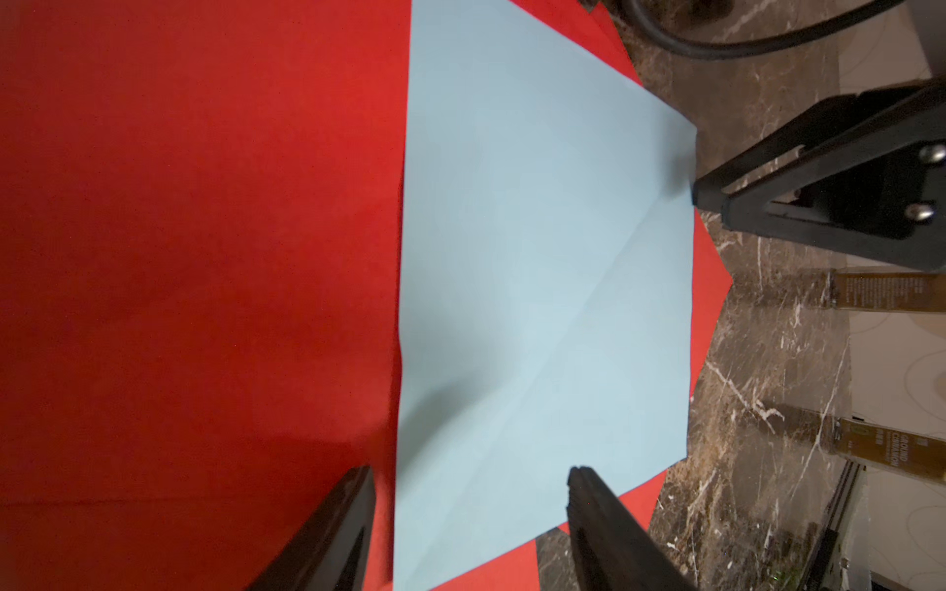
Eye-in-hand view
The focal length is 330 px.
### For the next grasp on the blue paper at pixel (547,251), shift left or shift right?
right

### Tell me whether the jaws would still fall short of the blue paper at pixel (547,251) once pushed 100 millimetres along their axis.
no

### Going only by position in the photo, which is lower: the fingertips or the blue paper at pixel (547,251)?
the fingertips

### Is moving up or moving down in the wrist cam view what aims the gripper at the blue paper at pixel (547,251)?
up

